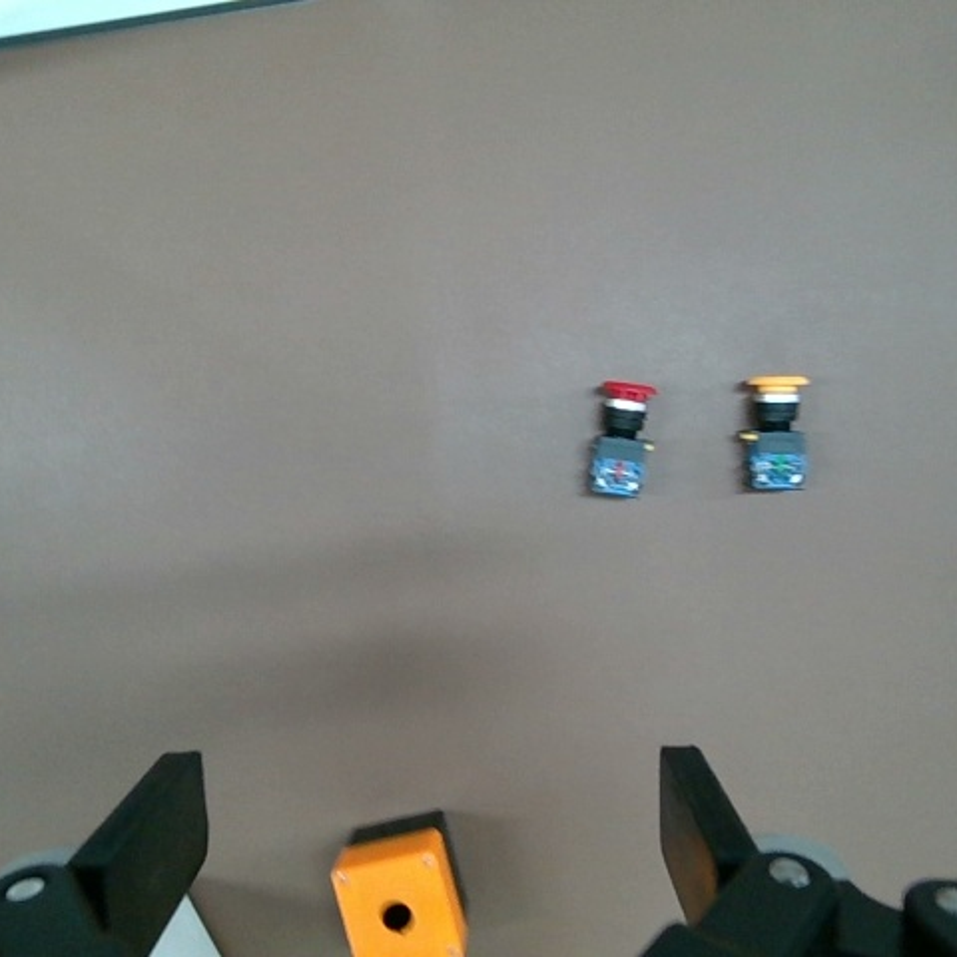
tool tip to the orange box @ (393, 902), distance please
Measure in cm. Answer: Right now, the orange box @ (393, 902) is 41.1 centimetres from the gripper tips.
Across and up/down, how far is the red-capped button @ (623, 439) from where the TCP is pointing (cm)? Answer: The horizontal and vertical correction to target the red-capped button @ (623, 439) is 10.9 centimetres to the right and 4.6 centimetres up.
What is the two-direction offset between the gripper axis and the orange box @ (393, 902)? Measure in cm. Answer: Aligning the claw with the orange box @ (393, 902) in the gripper's frame takes 4.5 centimetres to the left and 25.7 centimetres down.
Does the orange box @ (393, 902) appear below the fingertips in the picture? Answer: Yes.
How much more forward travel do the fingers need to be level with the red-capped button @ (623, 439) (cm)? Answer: Along where the gripper points, the separation between its tips and the red-capped button @ (623, 439) is 36.8 centimetres.
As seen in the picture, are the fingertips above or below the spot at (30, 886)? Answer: In the picture, the fingertips are above the spot at (30, 886).
